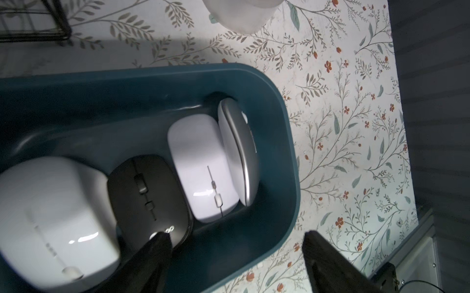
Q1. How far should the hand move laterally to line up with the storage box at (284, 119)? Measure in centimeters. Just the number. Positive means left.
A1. -4.8

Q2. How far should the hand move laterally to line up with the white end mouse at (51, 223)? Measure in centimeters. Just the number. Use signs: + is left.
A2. +12.9

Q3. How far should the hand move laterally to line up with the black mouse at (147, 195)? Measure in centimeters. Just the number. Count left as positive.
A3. +7.6

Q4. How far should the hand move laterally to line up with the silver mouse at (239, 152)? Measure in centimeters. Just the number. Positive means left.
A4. -0.4

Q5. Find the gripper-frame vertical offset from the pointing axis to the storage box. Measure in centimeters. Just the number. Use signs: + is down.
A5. -3.9

